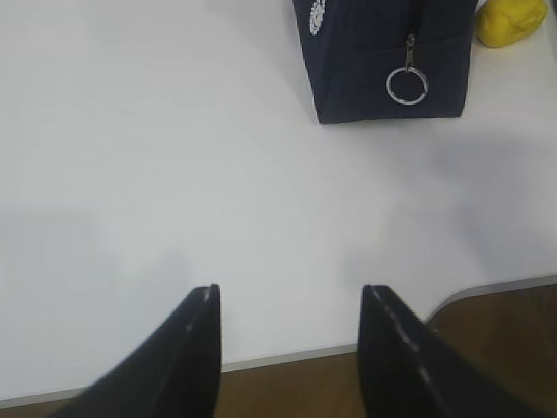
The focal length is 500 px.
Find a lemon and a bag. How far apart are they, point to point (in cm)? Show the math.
Lemon: at (514, 13), depth ≈ 38.2 cm
Bag: at (386, 28), depth ≈ 31.0 cm
Gap in the image plane ≈ 11.8 cm
Depth gap = 38.2 - 31.0 = 7.2 cm
Straight-line distance = sqrt(gap in the image plane^2 + depth gap^2) = sqrt(11.8^2 + 7.2^2) = 13.8 cm
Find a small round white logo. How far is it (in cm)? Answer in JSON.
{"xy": [318, 9], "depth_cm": 35.7}
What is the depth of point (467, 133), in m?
0.403
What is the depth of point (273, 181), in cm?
37.4
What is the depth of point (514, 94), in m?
0.431
